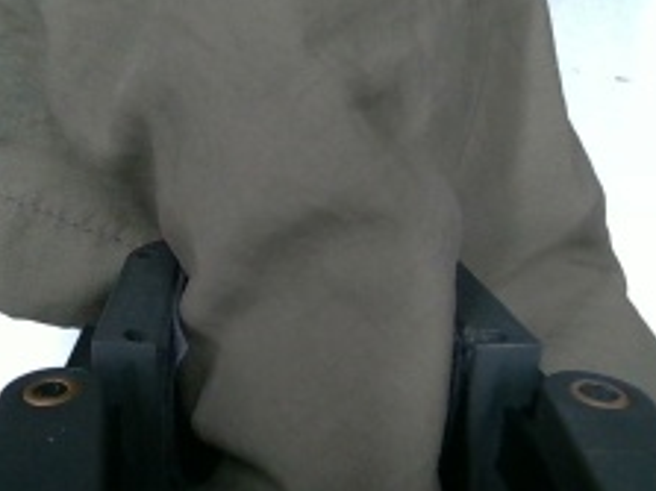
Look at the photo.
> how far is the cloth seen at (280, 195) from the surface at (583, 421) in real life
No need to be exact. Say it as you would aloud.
Four centimetres
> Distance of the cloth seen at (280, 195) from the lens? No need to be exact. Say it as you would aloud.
Eight centimetres
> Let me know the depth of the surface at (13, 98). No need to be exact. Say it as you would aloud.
Ten centimetres
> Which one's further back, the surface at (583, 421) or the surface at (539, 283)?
The surface at (539, 283)
